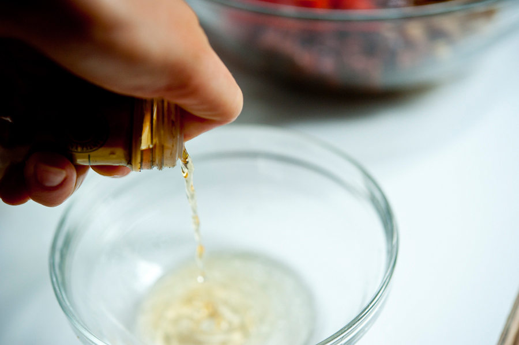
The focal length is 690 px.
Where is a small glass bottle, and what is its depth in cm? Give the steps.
Position in the image: (127, 139)
Edges: (61, 143), (181, 131)
Size in the image = sqrt((181 - 61)**2 + (143 - 131)**2) = 121 px
True size ~ 4.4 cm
Depth = focal length * true size / size in the image = 690 * 4.4 / 121 = 25.1 cm
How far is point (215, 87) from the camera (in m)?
0.237
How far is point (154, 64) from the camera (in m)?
0.217
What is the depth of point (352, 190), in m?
0.356
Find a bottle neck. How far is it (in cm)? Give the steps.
Position in the image: (156, 135)
Edges: (154, 167), (158, 98)
Size in the image = sqrt((158 - 154)**2 + (167 - 98)**2) = 69 px
True size ~ 2.5 cm
Depth = focal length * true size / size in the image = 690 * 2.5 / 69 = 25.0 cm
